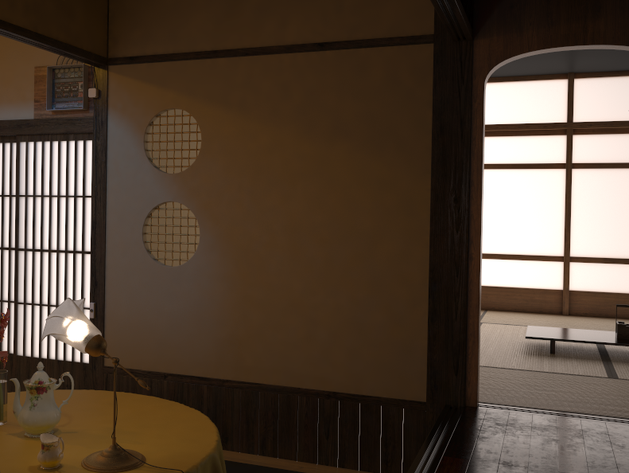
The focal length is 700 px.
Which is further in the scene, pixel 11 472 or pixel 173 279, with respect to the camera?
pixel 173 279

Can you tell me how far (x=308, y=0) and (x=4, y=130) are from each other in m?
2.37

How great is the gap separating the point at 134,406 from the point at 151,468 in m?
0.71

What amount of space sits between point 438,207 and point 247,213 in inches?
45.6

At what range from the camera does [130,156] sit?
4.57m

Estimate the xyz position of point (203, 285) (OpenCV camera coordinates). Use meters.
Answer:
(-0.70, 0.31, 4.43)

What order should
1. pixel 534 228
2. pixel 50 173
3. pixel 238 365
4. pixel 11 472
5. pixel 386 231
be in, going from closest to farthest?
pixel 11 472, pixel 386 231, pixel 238 365, pixel 50 173, pixel 534 228

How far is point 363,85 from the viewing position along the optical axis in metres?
4.07

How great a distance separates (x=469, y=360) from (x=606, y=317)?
14.2ft

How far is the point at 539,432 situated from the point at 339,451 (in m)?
1.19

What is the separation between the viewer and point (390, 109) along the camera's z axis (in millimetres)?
4030

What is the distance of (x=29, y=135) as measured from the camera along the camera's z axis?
4839 mm

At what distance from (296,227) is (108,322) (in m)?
1.48

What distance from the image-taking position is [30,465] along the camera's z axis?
214cm

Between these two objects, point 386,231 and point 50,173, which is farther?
point 50,173

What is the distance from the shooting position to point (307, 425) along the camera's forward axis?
4224 millimetres

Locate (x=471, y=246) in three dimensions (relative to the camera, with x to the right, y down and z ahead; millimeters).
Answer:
(855, 53, 3911)

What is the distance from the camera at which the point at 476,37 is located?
152 inches

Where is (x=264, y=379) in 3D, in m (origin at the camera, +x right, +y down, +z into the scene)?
(-0.31, 0.87, 4.31)

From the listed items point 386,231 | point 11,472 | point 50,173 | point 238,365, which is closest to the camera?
point 11,472

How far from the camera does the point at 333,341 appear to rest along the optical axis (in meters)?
4.17

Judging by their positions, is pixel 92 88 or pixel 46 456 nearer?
pixel 46 456

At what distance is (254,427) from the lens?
14.2 ft
